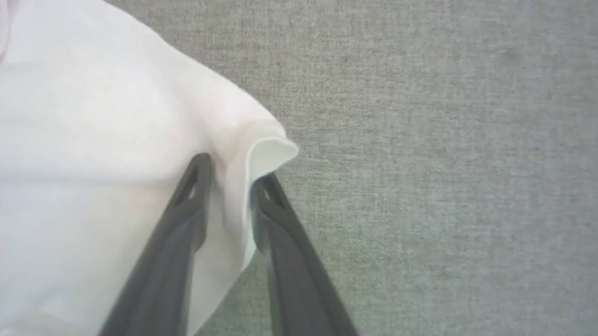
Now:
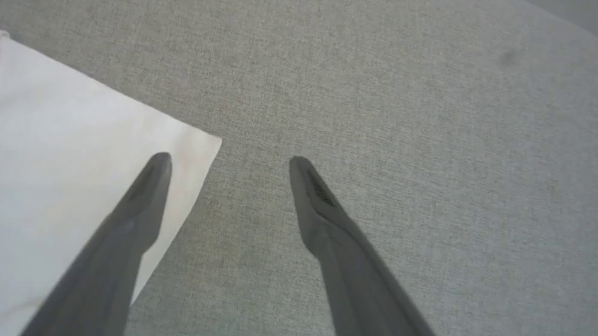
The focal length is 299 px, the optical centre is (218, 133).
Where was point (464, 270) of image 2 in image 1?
[515, 83]
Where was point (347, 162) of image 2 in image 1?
out of view
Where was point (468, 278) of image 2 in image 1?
[523, 94]
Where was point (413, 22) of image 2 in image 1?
out of view
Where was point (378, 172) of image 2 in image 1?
out of view
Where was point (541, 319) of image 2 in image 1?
out of view
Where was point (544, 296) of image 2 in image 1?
out of view
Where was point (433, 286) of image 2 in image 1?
[467, 115]
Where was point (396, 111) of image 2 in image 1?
out of view
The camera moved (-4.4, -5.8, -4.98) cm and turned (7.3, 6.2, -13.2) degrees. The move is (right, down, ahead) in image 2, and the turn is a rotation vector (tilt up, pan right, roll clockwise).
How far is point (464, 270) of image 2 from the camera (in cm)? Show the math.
In image 1: (515, 83)
Lens distortion: too large to triangulate
Estimated depth: about 16.4 cm
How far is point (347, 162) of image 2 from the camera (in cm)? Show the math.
In image 1: out of view, so can't triangulate
Estimated depth: about 16.4 cm
